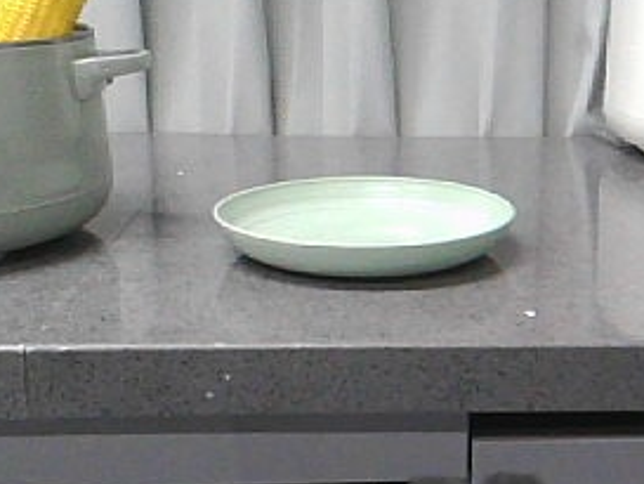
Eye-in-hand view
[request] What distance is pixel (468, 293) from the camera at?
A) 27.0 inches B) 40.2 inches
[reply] A
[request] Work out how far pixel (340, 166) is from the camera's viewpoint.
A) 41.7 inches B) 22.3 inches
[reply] A
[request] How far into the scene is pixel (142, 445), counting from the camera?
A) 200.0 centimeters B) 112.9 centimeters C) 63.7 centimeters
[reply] C
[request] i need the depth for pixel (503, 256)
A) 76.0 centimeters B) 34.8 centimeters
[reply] A
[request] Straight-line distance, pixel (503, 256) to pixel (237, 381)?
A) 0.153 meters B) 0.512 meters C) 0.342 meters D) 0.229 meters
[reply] D
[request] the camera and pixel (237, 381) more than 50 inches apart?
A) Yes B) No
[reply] B
